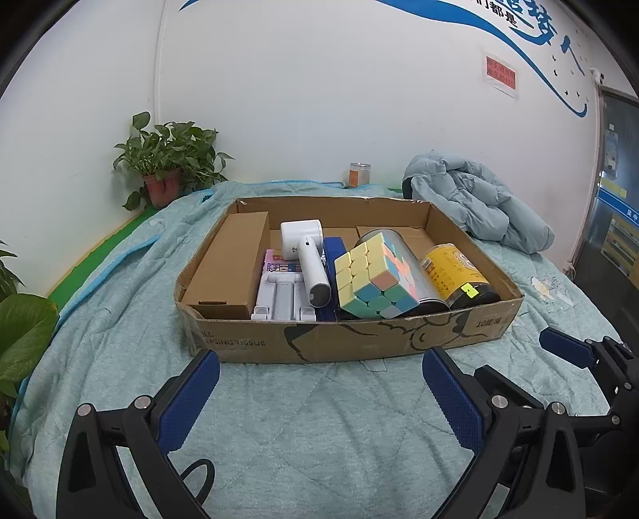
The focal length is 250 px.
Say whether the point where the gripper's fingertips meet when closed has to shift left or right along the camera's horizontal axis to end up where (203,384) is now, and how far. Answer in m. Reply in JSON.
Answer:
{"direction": "left", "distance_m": 0.049}

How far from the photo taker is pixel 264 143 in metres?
0.887

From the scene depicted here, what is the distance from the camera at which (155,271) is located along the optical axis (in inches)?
15.98

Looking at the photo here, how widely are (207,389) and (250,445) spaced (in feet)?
0.488

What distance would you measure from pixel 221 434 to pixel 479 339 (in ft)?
1.125

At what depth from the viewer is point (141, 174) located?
0.697 meters

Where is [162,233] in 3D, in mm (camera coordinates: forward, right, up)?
(487, -369, 101)

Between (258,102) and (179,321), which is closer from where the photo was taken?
(179,321)

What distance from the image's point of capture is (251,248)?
35.2 cm

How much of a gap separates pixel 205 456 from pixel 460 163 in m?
0.823

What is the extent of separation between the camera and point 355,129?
889 millimetres

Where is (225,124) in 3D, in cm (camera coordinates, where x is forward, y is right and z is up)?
(81.4, -38.3, 62.5)

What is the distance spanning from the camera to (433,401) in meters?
0.225

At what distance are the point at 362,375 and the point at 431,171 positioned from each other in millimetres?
603

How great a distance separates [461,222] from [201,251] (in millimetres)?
607

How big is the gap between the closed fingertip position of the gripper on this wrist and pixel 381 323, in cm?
12.6

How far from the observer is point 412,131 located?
904mm

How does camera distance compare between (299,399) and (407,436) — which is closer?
(407,436)

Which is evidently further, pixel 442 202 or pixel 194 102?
pixel 194 102

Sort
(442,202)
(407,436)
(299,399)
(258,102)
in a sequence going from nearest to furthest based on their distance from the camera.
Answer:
(407,436) < (299,399) < (442,202) < (258,102)

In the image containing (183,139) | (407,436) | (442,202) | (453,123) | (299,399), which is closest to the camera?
(407,436)

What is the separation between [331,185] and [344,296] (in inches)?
33.76

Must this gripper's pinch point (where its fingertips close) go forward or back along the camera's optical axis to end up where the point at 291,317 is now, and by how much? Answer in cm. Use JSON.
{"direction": "forward", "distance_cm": 12.4}

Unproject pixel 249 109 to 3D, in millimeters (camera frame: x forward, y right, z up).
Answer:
(793, -283, 675)

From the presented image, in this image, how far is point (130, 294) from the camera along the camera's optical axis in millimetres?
336

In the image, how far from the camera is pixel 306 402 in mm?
232

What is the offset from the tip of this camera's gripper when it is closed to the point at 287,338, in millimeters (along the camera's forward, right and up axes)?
(114, -32, -28)
